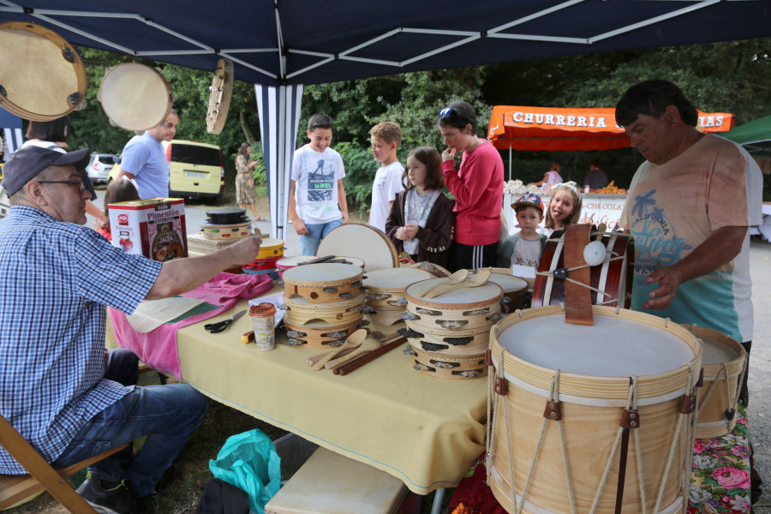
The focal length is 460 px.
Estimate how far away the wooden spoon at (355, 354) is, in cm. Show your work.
Edge pixels: (324, 365), (380, 340)
True size parallel to the image plane ≈ 22.7 cm
Size in pixels = √((380 − 324)² + (365 − 340)²) = 61 px
Depth = focal length × true size ÷ size in pixels = 460 × 22.7 ÷ 61 = 171.2 cm
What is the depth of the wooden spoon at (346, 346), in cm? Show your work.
Edge pixels: (314, 370), (367, 331)
True size parallel to the image plane ≈ 25.3 cm
Size in pixels = √((367 − 314)² + (370 − 331)²) = 66 px
Depth = focal length × true size ÷ size in pixels = 460 × 25.3 ÷ 66 = 176.3 cm
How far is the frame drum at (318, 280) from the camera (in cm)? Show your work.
Edge pixels: (284, 285), (362, 279)
True size parallel to the image plane ≈ 30.2 cm
Size in pixels = √((362 − 284)² + (285 − 279)²) = 78 px
Depth = focal length × true size ÷ size in pixels = 460 × 30.2 ÷ 78 = 178.1 cm
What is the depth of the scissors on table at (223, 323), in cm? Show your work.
Edge pixels: (204, 328), (246, 311)
True size parallel to the image plane ≈ 19.9 cm
Size in pixels = √((246 − 204)² + (328 − 311)²) = 45 px
Depth = focal length × true size ÷ size in pixels = 460 × 19.9 ÷ 45 = 203.4 cm
